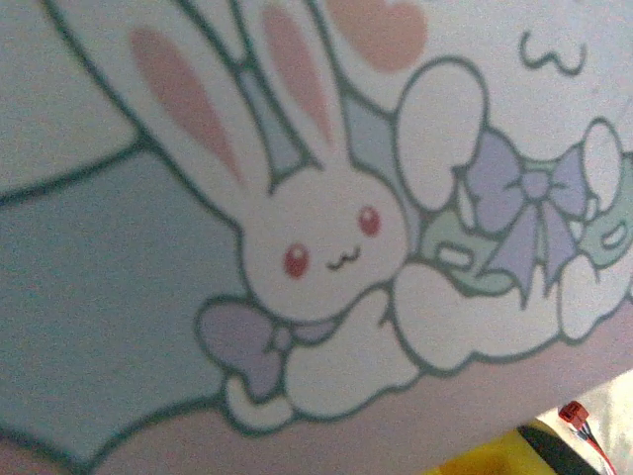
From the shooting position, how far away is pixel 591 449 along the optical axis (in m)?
0.240

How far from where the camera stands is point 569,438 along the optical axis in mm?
232

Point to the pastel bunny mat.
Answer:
(100, 298)

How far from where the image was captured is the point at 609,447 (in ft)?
0.886

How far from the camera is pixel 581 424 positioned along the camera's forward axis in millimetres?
219

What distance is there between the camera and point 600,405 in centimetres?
24.9

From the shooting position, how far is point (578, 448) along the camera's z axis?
23.9 cm
